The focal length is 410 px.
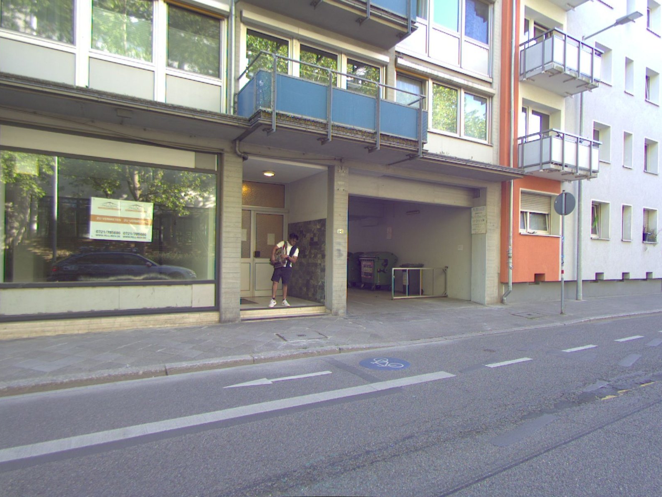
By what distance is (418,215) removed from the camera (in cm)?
1473

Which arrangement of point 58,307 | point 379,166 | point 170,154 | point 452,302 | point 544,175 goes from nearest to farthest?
point 58,307
point 170,154
point 379,166
point 452,302
point 544,175

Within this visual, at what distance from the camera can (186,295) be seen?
7.94 m

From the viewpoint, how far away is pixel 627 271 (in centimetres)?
1603

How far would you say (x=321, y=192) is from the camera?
9823 mm

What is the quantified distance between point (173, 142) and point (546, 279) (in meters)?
12.2

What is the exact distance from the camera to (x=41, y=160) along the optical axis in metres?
7.45

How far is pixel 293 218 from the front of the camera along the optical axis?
11109 millimetres

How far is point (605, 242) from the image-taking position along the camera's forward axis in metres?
15.2

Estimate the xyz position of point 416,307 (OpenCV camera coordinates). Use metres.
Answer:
(2.24, 1.48, 10.61)

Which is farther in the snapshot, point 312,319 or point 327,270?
point 327,270

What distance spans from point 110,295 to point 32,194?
6.10m

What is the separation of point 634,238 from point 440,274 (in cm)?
898

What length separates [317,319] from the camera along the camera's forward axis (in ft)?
27.9

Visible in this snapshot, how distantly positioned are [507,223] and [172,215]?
10240 mm

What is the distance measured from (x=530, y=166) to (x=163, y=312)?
10.7 metres

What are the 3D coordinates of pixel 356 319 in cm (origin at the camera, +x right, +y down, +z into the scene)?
(56, 149, 891)

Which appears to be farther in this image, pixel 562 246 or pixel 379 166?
pixel 562 246

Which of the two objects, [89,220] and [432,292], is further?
[432,292]

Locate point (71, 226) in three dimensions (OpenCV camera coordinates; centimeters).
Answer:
(-1194, -97, 1877)

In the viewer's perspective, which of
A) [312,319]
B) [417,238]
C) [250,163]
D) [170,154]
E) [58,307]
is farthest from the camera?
[417,238]

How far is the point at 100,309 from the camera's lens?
23.7ft

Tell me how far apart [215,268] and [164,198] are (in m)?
5.67
